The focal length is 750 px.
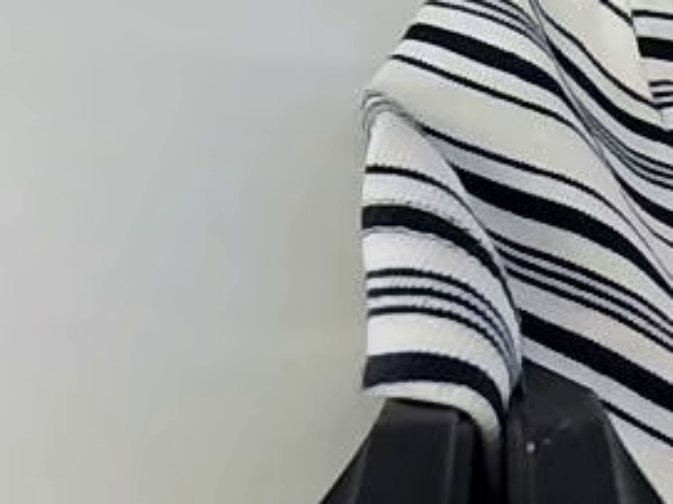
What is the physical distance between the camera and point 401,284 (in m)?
0.086

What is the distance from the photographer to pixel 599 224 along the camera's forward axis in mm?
117

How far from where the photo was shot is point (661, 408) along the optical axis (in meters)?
0.102

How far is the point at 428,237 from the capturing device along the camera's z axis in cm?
9.1

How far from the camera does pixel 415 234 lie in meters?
0.091

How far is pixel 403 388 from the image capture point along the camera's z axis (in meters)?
0.076

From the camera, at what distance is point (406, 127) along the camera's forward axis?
11.8 centimetres
